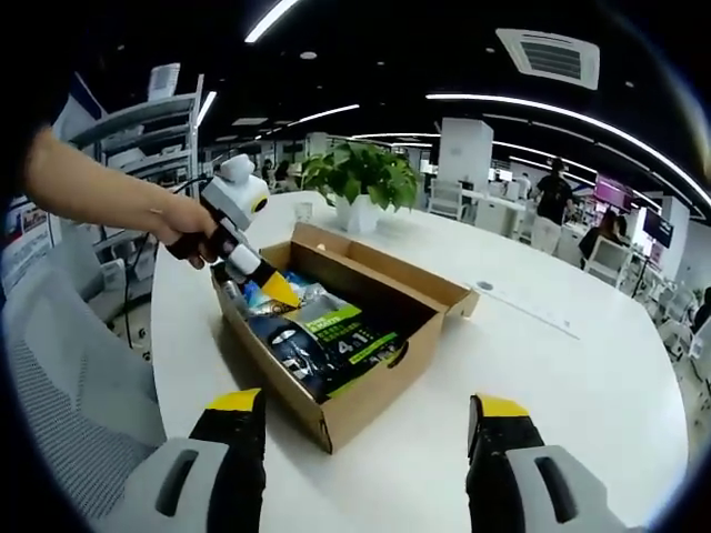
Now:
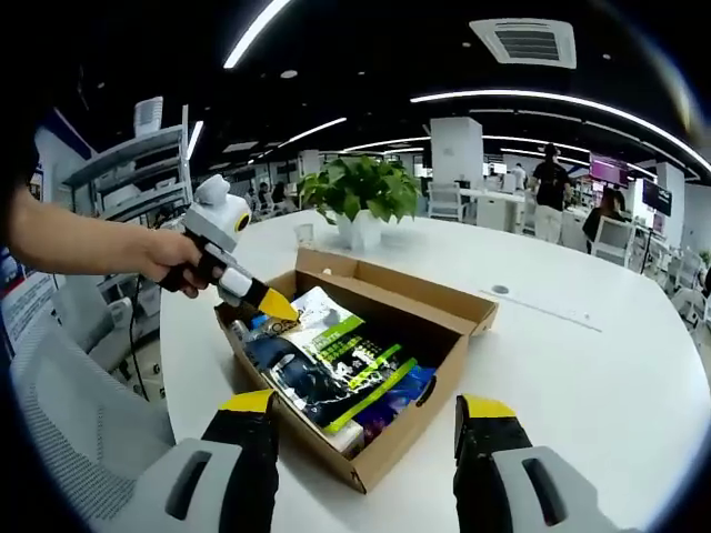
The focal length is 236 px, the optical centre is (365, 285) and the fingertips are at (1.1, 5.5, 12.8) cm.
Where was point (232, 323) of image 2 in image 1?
[225, 283]
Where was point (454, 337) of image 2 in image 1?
[430, 313]
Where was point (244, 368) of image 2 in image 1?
[232, 325]
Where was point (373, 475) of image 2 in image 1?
[341, 431]
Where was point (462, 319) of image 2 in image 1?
[443, 305]
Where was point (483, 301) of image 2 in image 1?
[462, 288]
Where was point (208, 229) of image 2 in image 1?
[226, 204]
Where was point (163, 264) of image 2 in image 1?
[177, 230]
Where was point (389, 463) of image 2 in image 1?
[358, 423]
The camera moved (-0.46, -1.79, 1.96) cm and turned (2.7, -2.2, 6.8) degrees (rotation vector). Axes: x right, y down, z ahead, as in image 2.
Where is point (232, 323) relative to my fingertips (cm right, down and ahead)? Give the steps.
Match in image 1: (225, 283)
Lens distortion: too large to triangulate
Estimated depth ≈ 28.7 cm
Right of the camera ≈ -18.5 cm
Down from the camera ≈ 5.3 cm
From the fingertips = (right, down, depth) - fingertips = (-18.5, 5.3, 28.7) - (1.1, 5.5, 12.8) = (-19.6, -0.2, 15.9) cm
Would the fingertips close on that exact spot? no
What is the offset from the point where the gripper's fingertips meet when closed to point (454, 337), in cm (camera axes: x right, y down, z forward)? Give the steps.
Match in image 1: (430, 313)
Lens distortion: too large to triangulate
Estimated depth ≈ 20.9 cm
Right of the camera ≈ 8.5 cm
Down from the camera ≈ 4.9 cm
From the fingertips = (right, down, depth) - fingertips = (8.5, 4.9, 20.9) - (1.1, 5.5, 12.8) = (7.4, -0.6, 8.1) cm
Would the fingertips close on that exact spot? no
